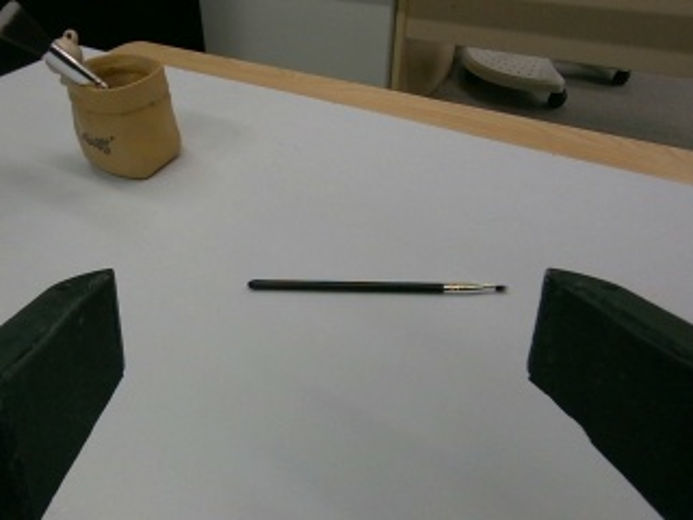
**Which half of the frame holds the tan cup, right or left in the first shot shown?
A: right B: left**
B

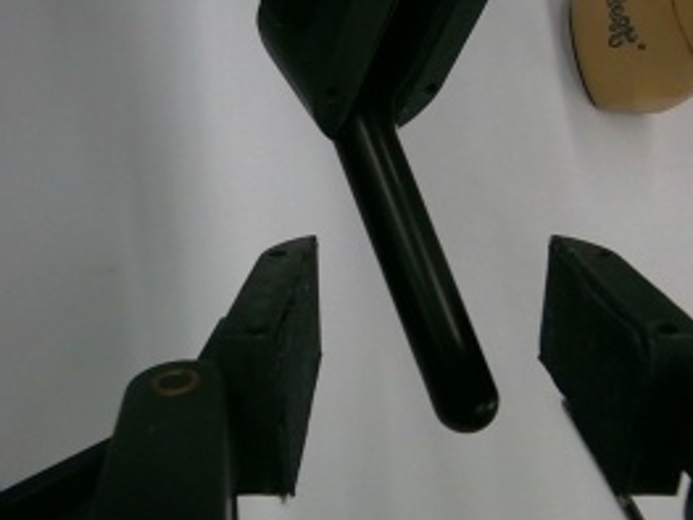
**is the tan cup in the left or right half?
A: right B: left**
A

